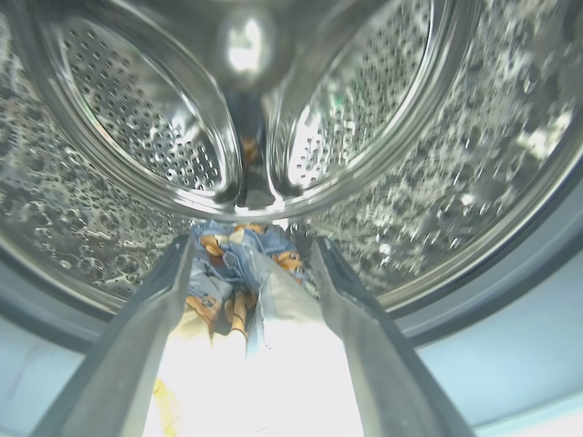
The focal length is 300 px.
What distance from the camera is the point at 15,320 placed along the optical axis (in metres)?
0.15

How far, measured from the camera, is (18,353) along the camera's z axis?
146 millimetres

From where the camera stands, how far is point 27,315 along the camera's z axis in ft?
0.53

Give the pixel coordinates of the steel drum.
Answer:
(118,152)

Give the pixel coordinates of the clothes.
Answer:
(240,274)

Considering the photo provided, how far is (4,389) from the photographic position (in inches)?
5.21

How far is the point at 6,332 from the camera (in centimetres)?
14.4
